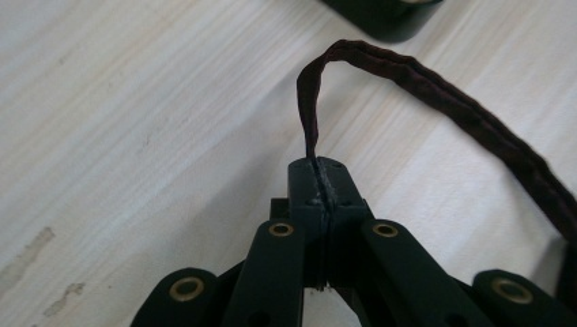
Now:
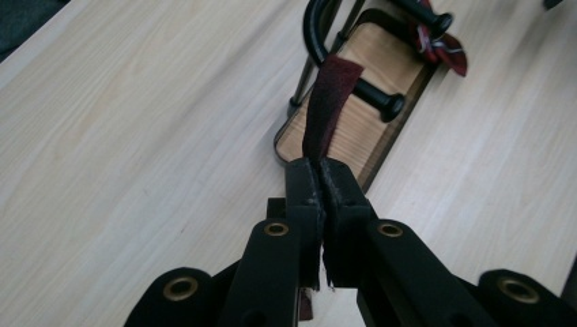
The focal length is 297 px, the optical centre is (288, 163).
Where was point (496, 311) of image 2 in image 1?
on the gripper
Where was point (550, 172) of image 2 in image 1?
out of view
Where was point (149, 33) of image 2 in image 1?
out of view
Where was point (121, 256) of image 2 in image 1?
out of view
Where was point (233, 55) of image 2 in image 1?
out of view
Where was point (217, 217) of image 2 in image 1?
[132, 45]
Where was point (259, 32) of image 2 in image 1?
out of view
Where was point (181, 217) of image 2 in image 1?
[62, 37]
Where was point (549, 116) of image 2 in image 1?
out of view
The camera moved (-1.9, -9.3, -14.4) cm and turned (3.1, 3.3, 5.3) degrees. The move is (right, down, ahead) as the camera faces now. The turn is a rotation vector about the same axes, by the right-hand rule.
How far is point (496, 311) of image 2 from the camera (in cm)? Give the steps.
Match in image 1: it moves with the camera, so can't triangulate
Depth by eye ~ 5.4 cm
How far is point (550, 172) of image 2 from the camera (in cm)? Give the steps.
Match in image 1: out of view, so can't triangulate
Depth by eye ~ 32.2 cm
